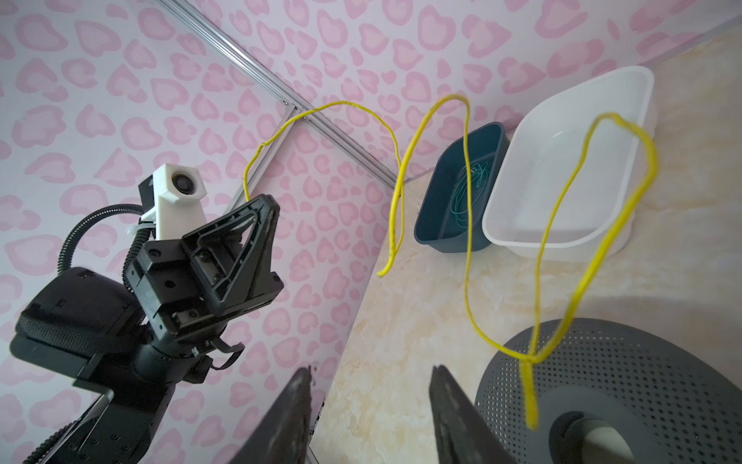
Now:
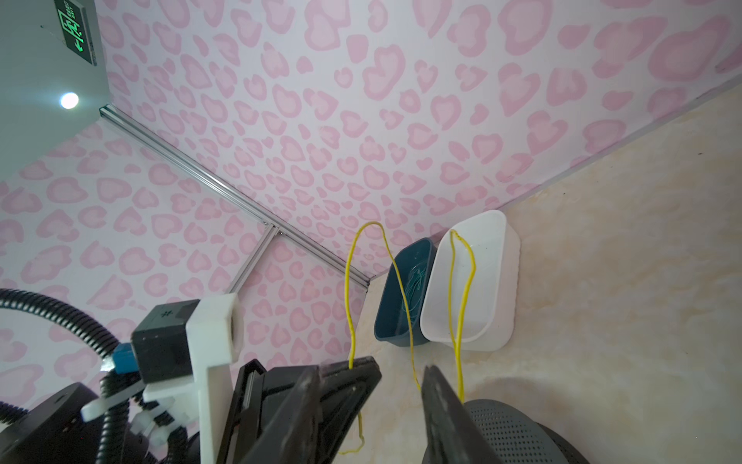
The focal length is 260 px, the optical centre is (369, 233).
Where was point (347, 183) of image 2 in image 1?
[392, 40]
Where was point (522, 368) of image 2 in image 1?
[638, 286]
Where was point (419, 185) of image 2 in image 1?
[498, 41]
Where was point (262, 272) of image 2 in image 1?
[284, 162]
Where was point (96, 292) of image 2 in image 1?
[101, 166]
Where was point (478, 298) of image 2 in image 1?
[566, 198]
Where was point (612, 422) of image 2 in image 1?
out of view
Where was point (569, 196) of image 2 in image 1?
out of view
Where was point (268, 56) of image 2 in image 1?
out of view
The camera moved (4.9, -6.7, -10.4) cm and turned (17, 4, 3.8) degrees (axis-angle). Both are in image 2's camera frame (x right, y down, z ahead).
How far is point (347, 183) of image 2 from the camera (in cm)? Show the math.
Match in image 1: (392, 40)
Lens distortion: small, but non-square pixels can throw off triangulation
Depth by eye ≈ 71.2 cm
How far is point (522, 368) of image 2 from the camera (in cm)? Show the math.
Match in image 1: (638, 286)
Lens distortion: small, but non-square pixels can throw off triangulation
Depth by eye ≈ 36.8 cm
